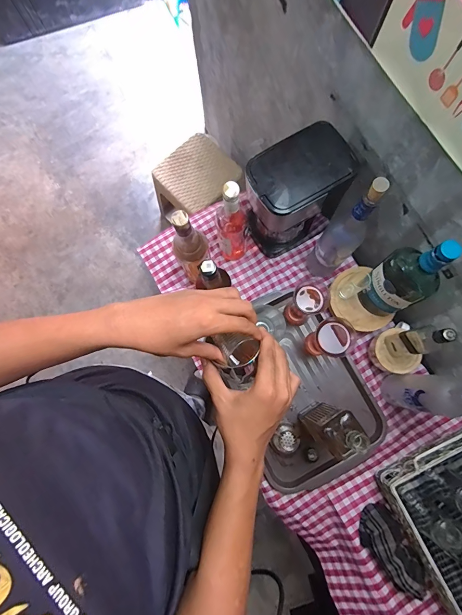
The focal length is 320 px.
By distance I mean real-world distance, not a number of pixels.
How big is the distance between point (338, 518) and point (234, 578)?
1.446 ft

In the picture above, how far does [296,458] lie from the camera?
0.749 meters

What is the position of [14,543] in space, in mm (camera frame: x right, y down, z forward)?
(-133, 145, 199)

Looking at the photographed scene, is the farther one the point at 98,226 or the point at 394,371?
the point at 98,226

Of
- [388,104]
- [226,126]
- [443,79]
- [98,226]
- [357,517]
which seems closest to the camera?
[443,79]

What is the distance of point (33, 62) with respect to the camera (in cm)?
194.6

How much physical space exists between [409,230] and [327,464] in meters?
0.539

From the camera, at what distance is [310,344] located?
31.12 inches

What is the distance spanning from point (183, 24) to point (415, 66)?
239.0cm

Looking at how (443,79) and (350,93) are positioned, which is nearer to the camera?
(443,79)

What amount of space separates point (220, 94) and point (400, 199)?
1.003 m

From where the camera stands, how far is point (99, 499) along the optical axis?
0.273 meters

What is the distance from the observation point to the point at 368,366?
78.3 cm

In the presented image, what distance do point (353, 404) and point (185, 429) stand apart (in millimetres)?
501

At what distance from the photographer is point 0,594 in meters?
0.179

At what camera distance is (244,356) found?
43.8cm

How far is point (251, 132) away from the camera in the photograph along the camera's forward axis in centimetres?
115.5

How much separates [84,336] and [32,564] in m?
0.201

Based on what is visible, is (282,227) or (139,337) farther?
(282,227)

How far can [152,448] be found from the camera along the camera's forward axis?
363 millimetres

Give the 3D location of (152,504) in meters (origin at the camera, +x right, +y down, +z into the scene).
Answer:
(-0.077, 0.193, 0.316)

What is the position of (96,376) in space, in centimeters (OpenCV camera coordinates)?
(-18.9, 9.8, 45.5)

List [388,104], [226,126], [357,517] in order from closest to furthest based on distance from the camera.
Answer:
[388,104]
[357,517]
[226,126]
